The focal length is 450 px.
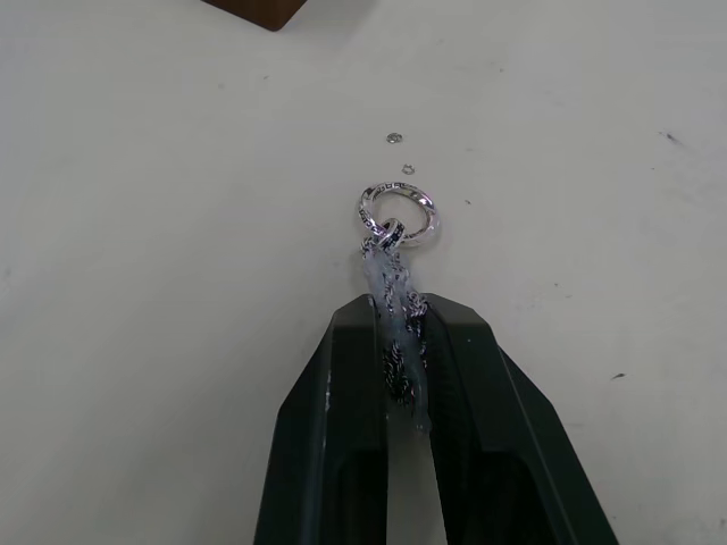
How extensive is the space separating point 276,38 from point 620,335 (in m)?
0.132

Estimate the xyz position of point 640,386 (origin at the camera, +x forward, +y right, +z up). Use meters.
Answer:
(0.100, 0.063, -0.026)

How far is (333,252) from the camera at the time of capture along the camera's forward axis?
0.109 metres

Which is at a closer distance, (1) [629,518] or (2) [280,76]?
(1) [629,518]

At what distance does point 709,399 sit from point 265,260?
107 mm

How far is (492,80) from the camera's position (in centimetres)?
13.9

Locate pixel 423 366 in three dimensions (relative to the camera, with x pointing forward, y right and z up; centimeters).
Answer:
(8.9, 1.2, -1.9)

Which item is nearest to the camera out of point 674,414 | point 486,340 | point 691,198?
point 486,340

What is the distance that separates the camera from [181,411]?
0.092 metres

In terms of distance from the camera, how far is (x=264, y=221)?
11.2 cm

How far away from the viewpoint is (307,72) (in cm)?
13.6

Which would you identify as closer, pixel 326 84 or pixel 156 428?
pixel 156 428

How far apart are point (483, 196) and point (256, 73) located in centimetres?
7.8

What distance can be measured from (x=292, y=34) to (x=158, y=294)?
0.311 ft

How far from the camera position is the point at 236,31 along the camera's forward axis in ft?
0.466

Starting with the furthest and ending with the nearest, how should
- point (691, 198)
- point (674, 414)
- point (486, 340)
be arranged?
point (691, 198) > point (674, 414) > point (486, 340)

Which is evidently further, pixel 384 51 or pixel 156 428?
pixel 384 51

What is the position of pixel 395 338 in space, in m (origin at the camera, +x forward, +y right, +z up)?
(0.092, 0.007, -0.014)

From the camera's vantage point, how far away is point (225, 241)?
109 mm

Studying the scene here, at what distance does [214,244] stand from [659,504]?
11.2 centimetres

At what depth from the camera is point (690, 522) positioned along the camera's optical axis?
8.8cm

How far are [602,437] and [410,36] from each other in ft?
0.425

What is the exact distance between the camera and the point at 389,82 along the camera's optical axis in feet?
0.447
